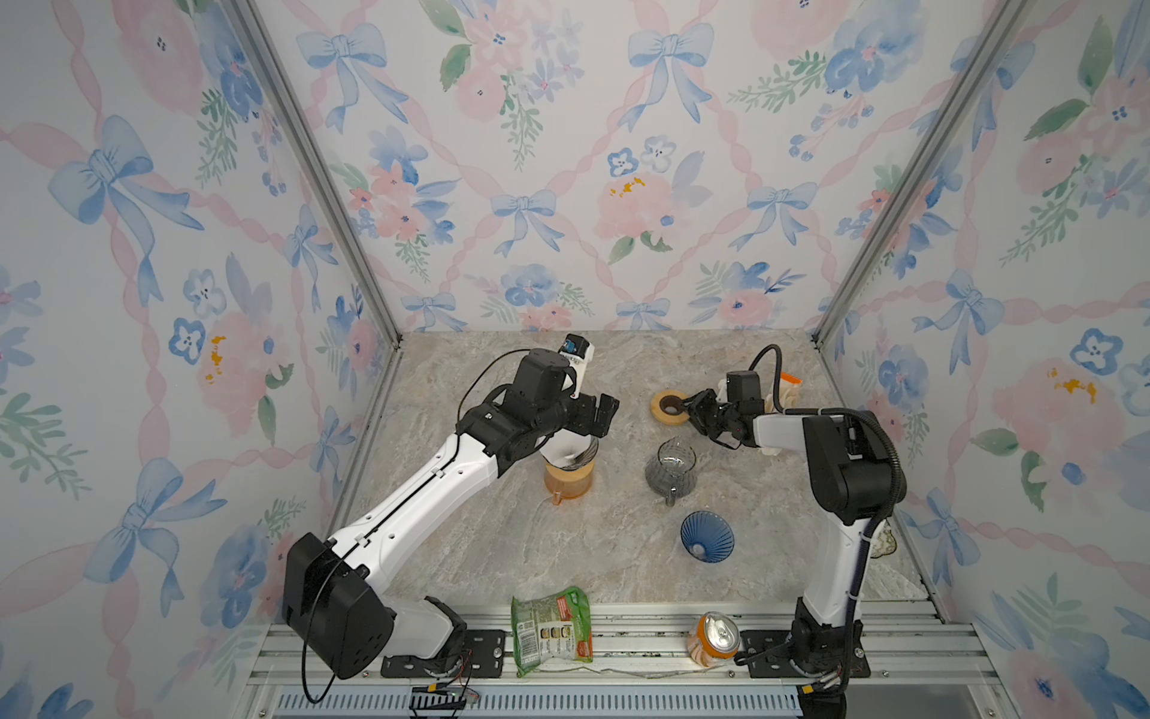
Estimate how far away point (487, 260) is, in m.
1.087
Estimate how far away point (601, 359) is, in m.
1.183
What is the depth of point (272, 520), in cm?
77.6
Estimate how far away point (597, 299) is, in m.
1.178
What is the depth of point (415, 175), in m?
0.924
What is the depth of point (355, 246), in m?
1.018
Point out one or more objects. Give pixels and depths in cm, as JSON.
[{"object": "blue glass dripper cone", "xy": [707, 538], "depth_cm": 84.7}, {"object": "orange soda can", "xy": [714, 628], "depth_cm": 68.4}, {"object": "green snack bag", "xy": [554, 627], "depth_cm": 75.1}, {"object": "orange glass carafe", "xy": [561, 484], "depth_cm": 87.9}, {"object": "grey glass carafe", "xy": [672, 474], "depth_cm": 88.1}]
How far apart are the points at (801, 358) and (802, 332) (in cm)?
10.9
